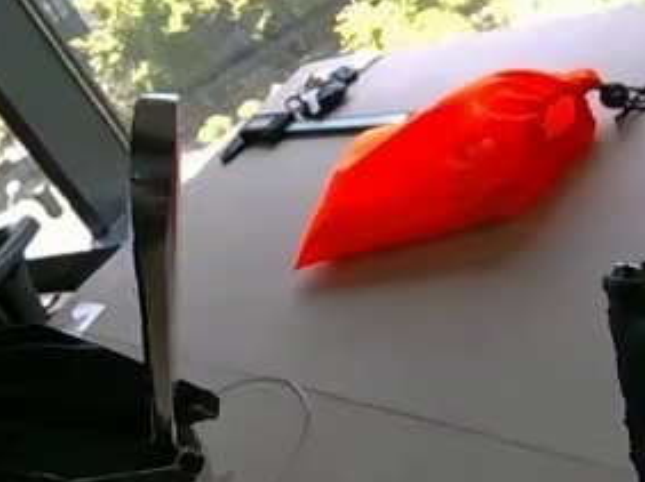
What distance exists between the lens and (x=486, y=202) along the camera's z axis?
544 millimetres

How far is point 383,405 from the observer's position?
0.477m

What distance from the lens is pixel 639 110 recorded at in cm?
57.6

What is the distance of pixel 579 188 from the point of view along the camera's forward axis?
544 millimetres

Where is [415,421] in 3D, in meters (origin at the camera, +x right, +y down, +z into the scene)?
(0.045, 0.090, 0.453)

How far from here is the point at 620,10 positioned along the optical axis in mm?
699

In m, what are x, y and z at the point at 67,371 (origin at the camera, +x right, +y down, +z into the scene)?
(-0.044, 0.023, 0.154)

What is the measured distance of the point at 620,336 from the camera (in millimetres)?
101

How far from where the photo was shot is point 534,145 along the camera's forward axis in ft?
1.785

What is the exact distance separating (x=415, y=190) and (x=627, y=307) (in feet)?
1.524

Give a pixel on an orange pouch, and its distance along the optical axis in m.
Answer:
[463,156], 0.542 m

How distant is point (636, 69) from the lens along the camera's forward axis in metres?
0.615

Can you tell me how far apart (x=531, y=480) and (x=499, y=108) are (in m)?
0.235
